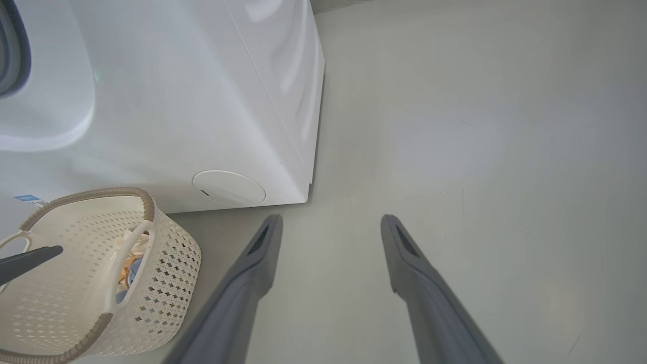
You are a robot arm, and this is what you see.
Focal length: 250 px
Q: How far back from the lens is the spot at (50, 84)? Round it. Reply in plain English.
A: 24cm from the camera.
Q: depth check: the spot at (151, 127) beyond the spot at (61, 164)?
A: no
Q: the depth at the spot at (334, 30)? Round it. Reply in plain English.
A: Approximately 70cm.
